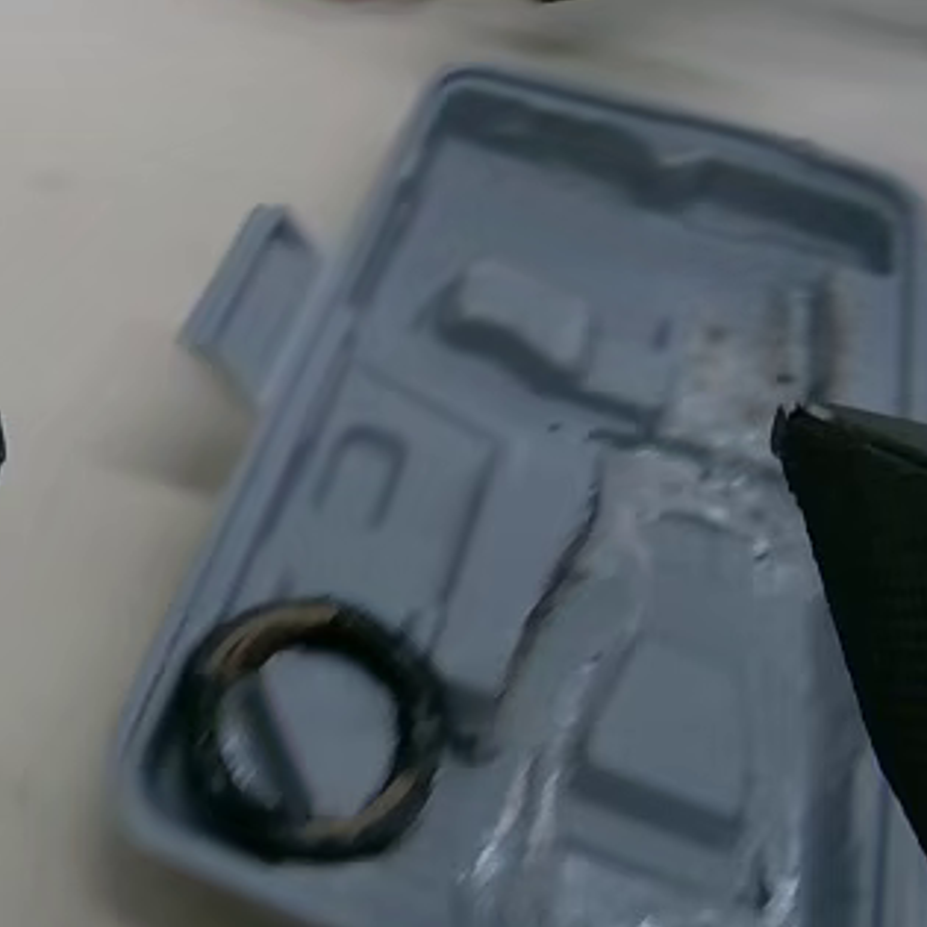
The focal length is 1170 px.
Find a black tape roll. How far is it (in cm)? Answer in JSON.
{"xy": [328, 625], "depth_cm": 20.1}
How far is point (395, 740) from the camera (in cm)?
19.2
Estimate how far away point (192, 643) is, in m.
0.199
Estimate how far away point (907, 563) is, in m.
0.082
